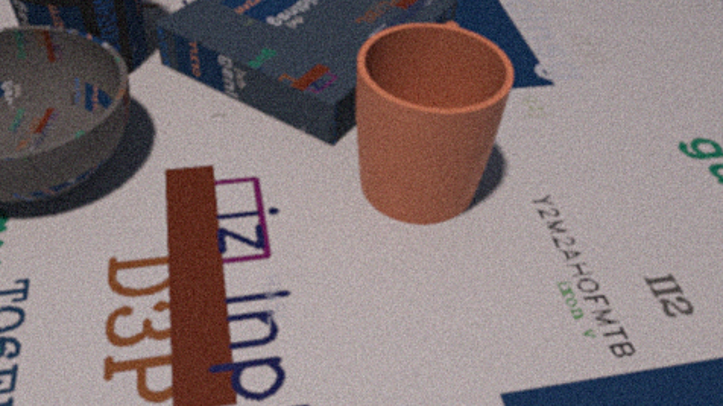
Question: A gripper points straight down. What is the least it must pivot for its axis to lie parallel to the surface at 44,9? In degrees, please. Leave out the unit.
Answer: 3

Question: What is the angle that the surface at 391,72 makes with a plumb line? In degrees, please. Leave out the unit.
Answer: 3

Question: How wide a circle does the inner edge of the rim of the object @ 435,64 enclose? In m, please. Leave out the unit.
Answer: 0.07

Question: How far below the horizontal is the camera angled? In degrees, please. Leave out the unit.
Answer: 45

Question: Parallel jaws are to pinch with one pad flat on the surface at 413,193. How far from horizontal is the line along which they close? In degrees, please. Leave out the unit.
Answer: 6

